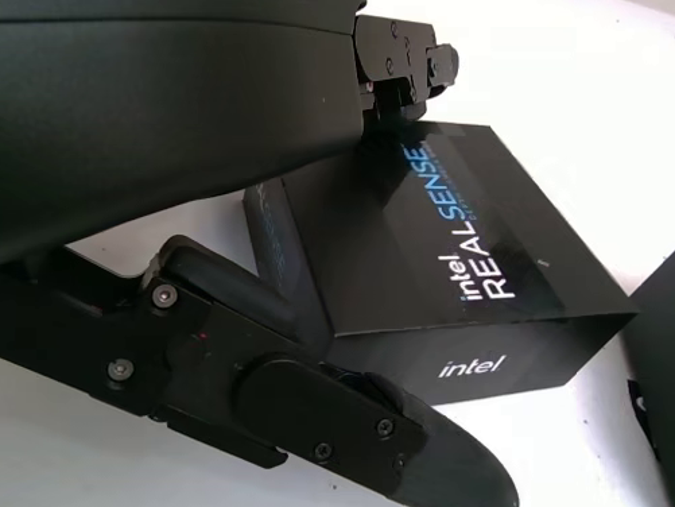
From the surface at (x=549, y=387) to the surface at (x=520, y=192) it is 62 mm.
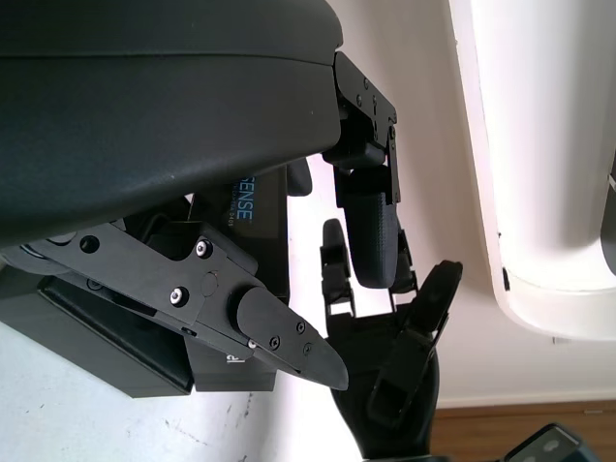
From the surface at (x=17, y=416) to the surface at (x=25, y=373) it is 16 mm.
